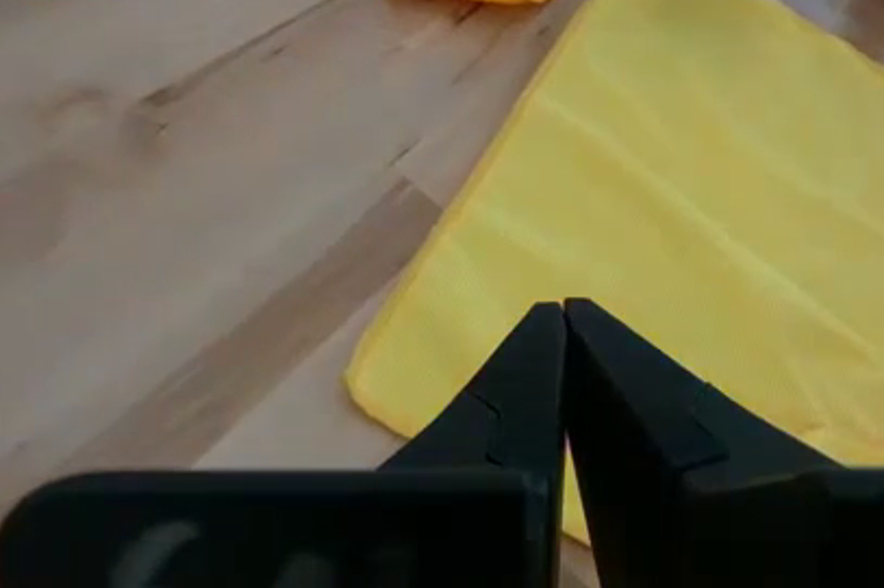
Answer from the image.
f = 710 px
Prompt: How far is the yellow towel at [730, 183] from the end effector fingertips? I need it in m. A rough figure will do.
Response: 0.30 metres

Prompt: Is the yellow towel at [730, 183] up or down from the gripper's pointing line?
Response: down

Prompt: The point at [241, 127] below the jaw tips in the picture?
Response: no

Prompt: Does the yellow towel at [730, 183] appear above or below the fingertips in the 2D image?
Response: above

